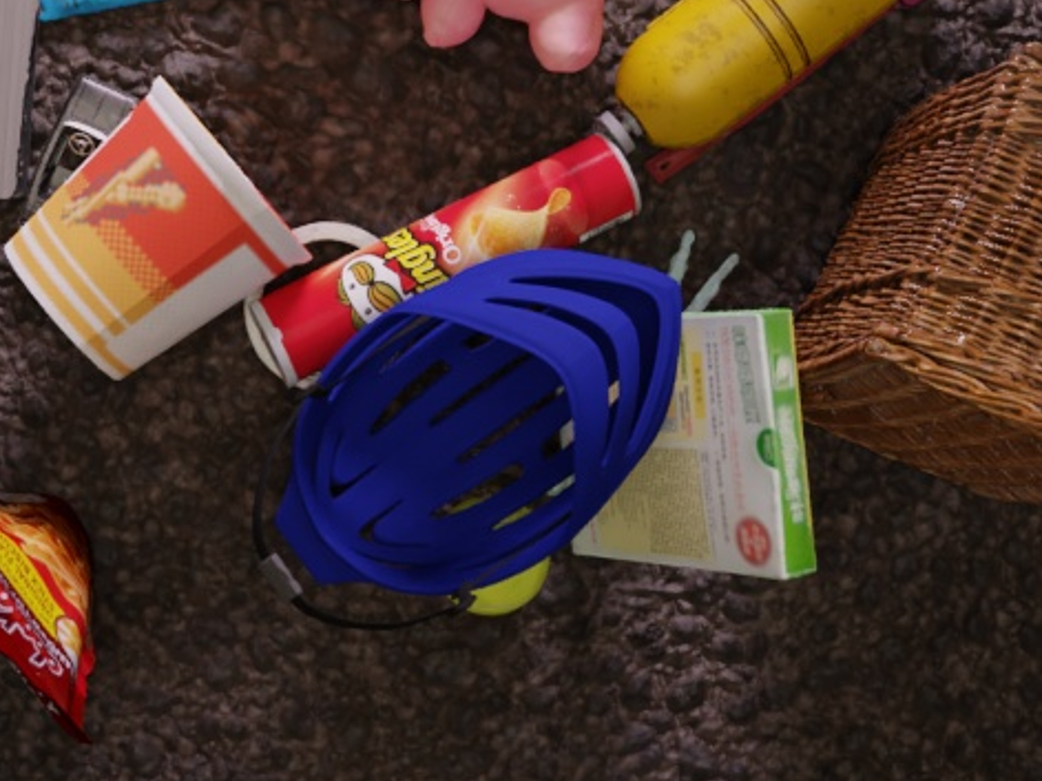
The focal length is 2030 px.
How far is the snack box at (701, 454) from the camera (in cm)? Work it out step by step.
Edges: (700, 312), (701, 570)
Actual span across the view ≈ 13.4 cm
Span in the image = √((701 - 700)² + (570 - 312)²) = 258 px
Distance = focal length · actual span / span in the image = 2030 · 13.4 / 258 = 105.4 cm
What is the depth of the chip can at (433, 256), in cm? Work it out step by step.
Edges: (255, 353), (631, 165)
Actual span across the view ≈ 22.8 cm
Span in the image = √((631 - 255)² + (353 - 165)²) = 420 px
Distance = focal length · actual span / span in the image = 2030 · 22.8 / 420 = 110.2 cm
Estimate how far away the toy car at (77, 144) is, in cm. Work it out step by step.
Edges: (99, 80), (32, 211)
Actual span across the view ≈ 8.1 cm
Span in the image = √((99 - 32)² + (211 - 80)²) = 147 px
Distance = focal length · actual span / span in the image = 2030 · 8.1 / 147 = 111.9 cm
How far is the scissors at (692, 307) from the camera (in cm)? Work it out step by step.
Edges: (694, 233), (565, 443)
Actual span across the view ≈ 13.8 cm
Span in the image = √((694 - 565)² + (443 - 233)²) = 246 px
Distance = focal length · actual span / span in the image = 2030 · 13.8 / 246 = 113.9 cm
